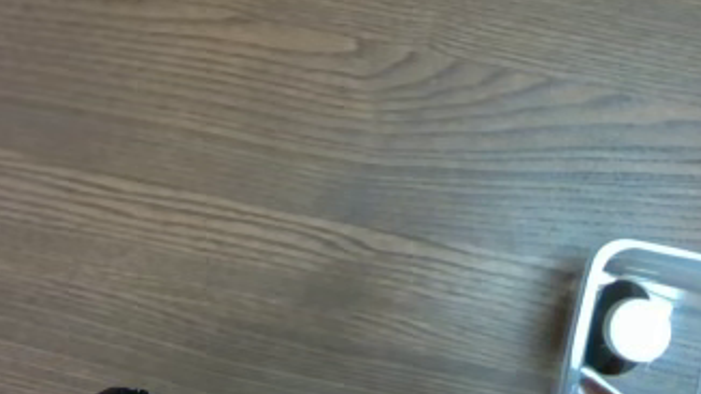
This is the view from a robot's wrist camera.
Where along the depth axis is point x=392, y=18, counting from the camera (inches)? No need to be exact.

19in.

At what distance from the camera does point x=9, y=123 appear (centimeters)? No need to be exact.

50cm.

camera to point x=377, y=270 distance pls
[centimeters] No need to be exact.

45cm.

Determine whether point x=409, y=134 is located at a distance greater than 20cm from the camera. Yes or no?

Yes.

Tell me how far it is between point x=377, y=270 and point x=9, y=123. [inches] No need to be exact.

10in.

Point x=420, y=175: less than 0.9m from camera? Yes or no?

Yes.

